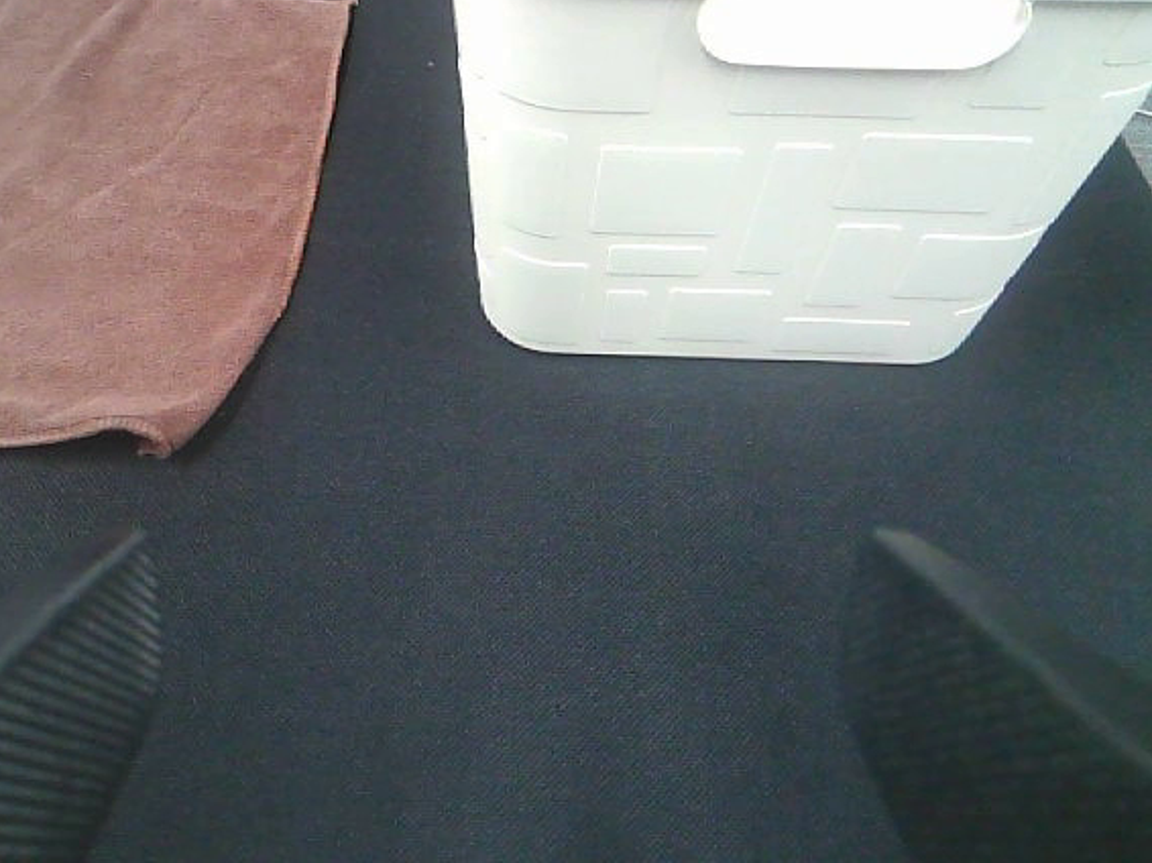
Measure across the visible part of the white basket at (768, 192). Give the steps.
Actual size: about 20.4 cm
Edge pixels: (465, 125), (1124, 125)
Apparent size = 1124 - 465 = 659 px
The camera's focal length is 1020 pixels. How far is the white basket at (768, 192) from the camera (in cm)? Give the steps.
Depth = focal length * actual size / apparent size = 1020 * 20.4 / 659 = 31.6 cm
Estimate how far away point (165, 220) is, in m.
0.459
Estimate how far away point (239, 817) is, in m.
0.308
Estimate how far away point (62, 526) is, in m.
0.366
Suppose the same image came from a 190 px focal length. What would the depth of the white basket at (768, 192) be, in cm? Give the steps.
Depth = focal length * actual size / apparent size = 190 * 20.4 / 659 = 5.9 cm
